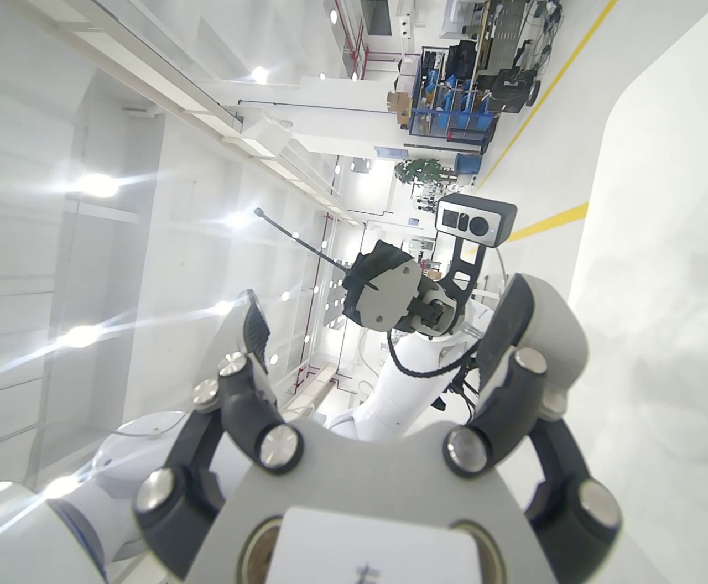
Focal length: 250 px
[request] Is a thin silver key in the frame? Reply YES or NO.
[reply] NO.
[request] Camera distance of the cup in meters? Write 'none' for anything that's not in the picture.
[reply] none
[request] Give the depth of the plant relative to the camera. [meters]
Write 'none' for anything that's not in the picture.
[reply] The camera is 5.47 metres from the plant.
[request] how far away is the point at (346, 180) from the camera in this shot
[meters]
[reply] Its depth is about 8.03 metres.
